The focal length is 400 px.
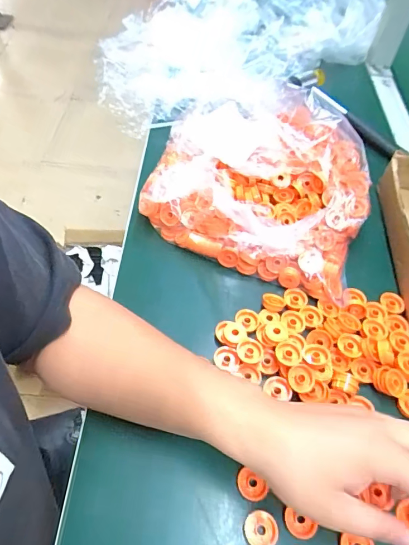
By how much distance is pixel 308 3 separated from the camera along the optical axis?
0.79 metres

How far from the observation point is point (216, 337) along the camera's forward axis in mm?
421

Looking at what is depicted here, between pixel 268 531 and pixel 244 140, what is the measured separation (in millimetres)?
406

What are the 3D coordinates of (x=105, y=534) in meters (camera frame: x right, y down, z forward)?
(-0.079, 0.209, 0.315)

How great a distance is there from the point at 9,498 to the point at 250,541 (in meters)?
0.19

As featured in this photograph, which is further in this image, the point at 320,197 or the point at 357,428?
the point at 320,197

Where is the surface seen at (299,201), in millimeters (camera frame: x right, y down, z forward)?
(120, -89, 499)

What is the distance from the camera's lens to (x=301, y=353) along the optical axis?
0.39m

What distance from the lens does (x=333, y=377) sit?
15.06 inches

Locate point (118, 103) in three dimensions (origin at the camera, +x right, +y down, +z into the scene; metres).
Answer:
(-0.133, -0.260, 0.604)

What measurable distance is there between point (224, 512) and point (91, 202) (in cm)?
144.8

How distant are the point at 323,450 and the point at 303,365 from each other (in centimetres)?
12.5

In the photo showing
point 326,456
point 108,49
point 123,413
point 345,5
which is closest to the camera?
point 326,456

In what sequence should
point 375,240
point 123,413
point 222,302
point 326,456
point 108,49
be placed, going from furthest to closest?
1. point 108,49
2. point 375,240
3. point 222,302
4. point 123,413
5. point 326,456

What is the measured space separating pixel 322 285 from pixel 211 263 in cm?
13.0

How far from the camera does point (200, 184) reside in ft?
1.53

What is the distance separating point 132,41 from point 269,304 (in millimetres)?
588

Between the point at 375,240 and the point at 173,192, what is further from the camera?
the point at 375,240

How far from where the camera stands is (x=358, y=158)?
533 millimetres

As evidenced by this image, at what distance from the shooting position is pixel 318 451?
25.8 centimetres

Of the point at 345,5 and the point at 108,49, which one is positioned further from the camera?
the point at 345,5

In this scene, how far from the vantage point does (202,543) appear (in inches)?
12.44

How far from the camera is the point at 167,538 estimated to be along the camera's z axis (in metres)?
0.32
